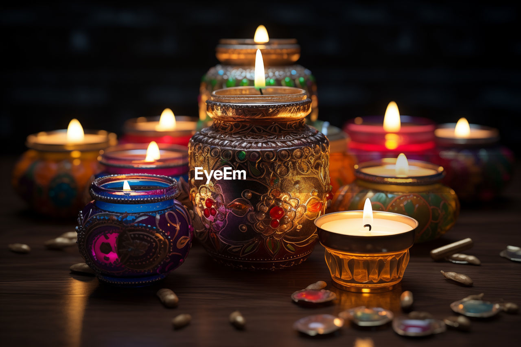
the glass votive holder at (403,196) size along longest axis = 8.4 cm
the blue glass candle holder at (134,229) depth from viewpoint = 57.6 cm
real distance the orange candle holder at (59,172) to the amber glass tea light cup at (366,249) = 27.9 cm
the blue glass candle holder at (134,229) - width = 7.1 cm
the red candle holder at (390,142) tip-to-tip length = 7.4 cm
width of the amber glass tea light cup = 5.5 cm
